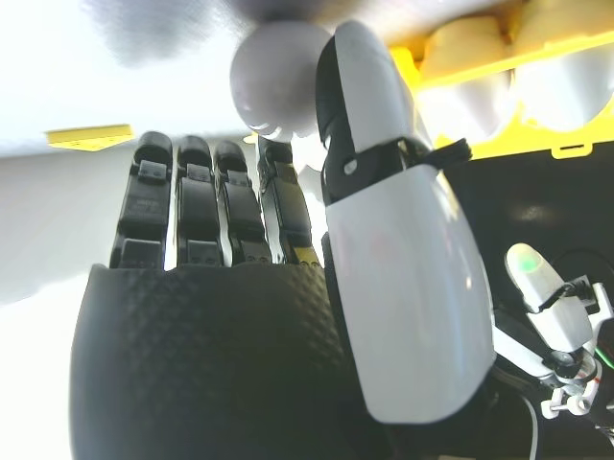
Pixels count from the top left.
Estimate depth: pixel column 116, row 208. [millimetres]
322 mm.
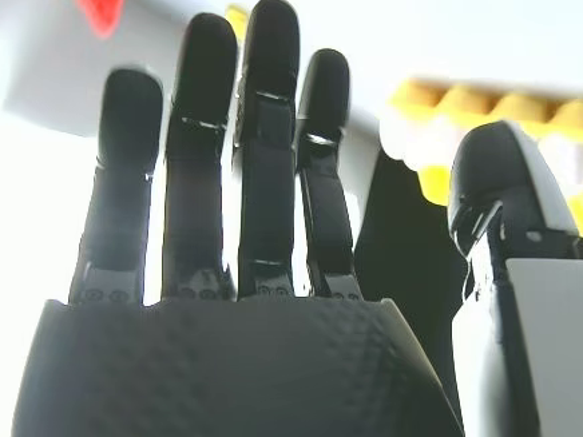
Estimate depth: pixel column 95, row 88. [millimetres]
367 mm.
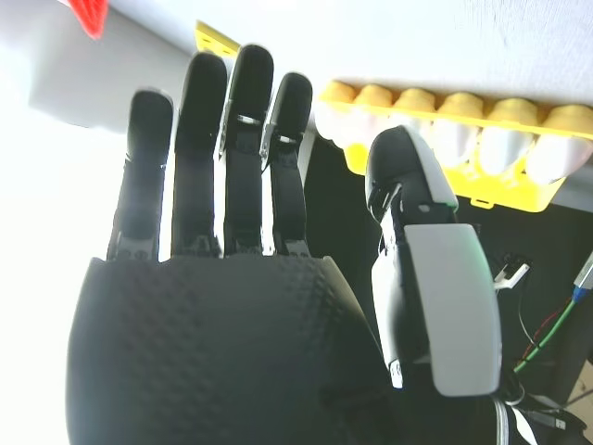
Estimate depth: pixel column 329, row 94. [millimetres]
321 mm.
